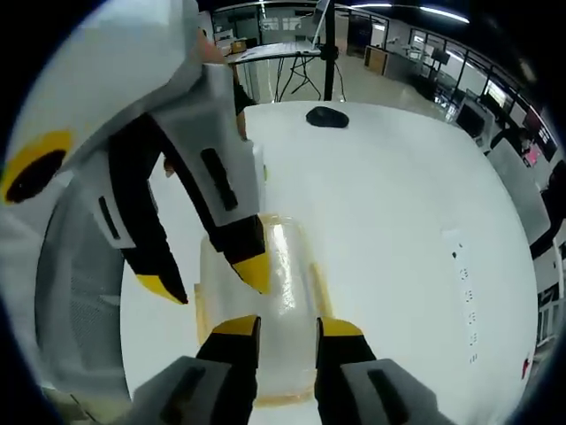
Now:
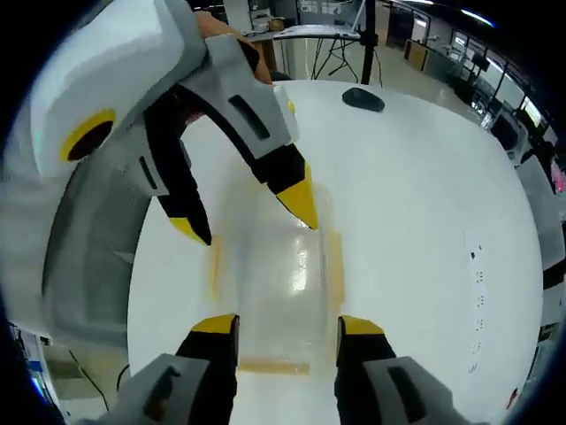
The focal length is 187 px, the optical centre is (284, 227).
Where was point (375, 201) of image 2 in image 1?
[350, 222]
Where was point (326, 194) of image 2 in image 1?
[300, 223]
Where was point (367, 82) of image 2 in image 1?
[330, 97]
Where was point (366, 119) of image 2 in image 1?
[331, 136]
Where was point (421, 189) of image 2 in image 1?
[395, 201]
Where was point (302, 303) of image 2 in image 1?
[292, 335]
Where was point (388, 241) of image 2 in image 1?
[368, 260]
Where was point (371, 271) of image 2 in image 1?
[356, 293]
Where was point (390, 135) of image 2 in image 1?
[357, 151]
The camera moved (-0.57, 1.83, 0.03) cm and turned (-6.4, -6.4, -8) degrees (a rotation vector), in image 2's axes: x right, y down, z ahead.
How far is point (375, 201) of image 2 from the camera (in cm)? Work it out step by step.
Same point in image 1: (350, 222)
Lens distortion: too large to triangulate
Depth ≈ 24.6 cm
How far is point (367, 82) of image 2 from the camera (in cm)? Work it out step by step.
Same point in image 1: (330, 97)
Lens distortion: too large to triangulate
Depth ≈ 56.7 cm
